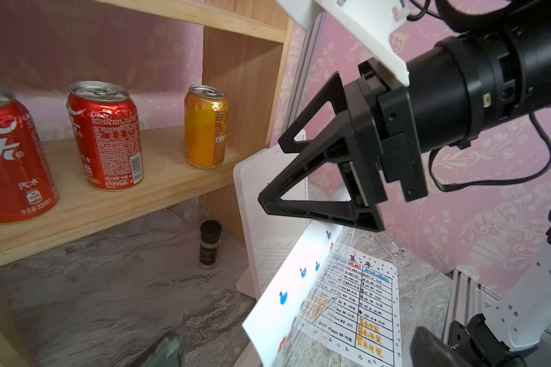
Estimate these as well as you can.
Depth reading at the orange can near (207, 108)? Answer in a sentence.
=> Judging by eye, the orange can near (207, 108) is 0.347 m from the camera.
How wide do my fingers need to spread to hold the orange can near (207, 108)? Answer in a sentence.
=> Edge to edge, the orange can near (207, 108) spans 0.063 m.
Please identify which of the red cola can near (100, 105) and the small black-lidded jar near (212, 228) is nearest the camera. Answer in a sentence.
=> Weighing the red cola can near (100, 105) against the small black-lidded jar near (212, 228) for camera distance, the nearer is the red cola can.
